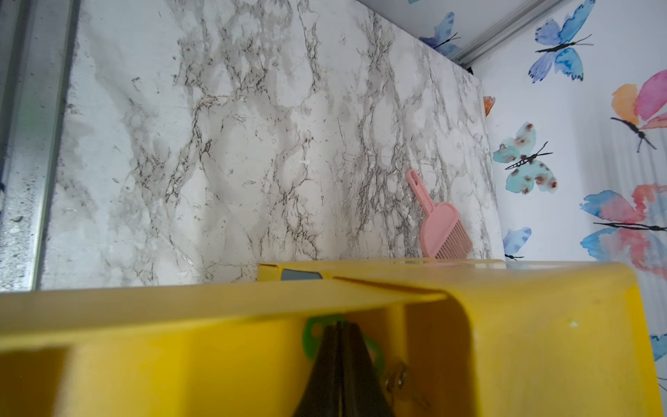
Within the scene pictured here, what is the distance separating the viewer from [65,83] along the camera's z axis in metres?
0.19

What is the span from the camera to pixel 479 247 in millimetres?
477

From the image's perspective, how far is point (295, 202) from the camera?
277 mm

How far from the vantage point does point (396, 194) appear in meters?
0.37

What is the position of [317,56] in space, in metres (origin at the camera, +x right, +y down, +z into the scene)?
(-0.024, -0.195, 0.326)

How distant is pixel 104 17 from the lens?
0.677 ft

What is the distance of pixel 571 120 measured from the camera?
0.45m

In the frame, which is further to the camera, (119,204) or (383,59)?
(383,59)

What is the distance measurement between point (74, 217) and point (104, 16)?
167mm

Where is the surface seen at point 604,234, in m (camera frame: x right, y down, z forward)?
(0.478, 0.045, 0.413)

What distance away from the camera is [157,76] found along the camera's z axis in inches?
8.70

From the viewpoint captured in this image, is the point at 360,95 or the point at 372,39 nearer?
the point at 360,95

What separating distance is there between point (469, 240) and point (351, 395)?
475 mm

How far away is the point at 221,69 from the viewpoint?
253 mm

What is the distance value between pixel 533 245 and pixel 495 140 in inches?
9.40

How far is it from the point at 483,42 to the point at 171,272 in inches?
28.79

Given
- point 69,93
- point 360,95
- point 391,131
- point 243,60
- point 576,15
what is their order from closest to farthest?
1. point 69,93
2. point 243,60
3. point 360,95
4. point 391,131
5. point 576,15
